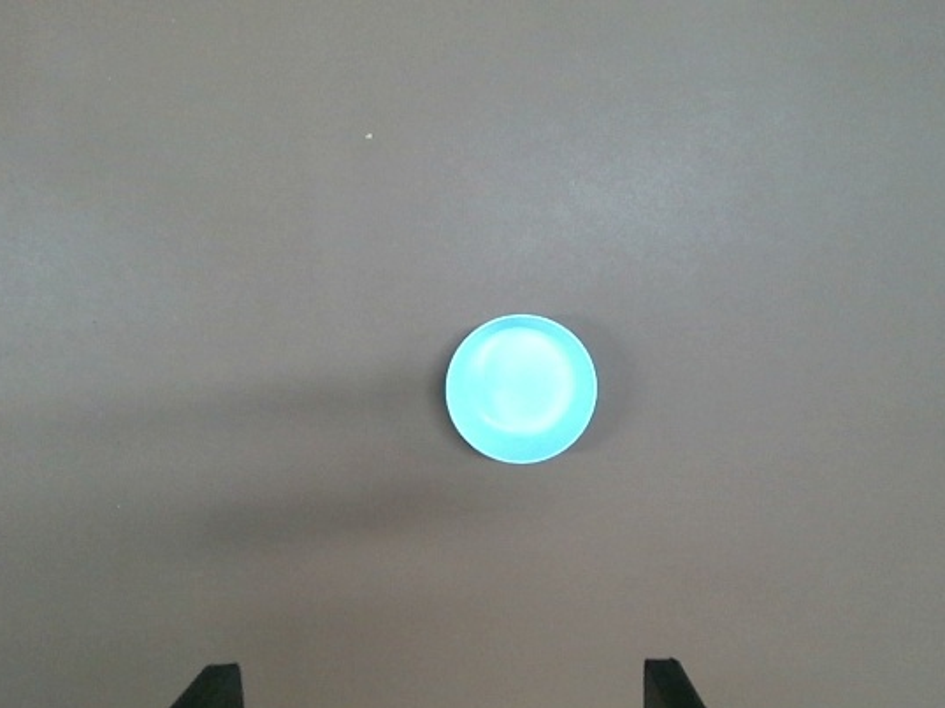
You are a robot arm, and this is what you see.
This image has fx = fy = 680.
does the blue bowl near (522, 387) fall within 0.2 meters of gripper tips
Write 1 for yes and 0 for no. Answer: 0
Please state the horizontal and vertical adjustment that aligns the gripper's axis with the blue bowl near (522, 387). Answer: 0.043 meters right, 0.042 meters up
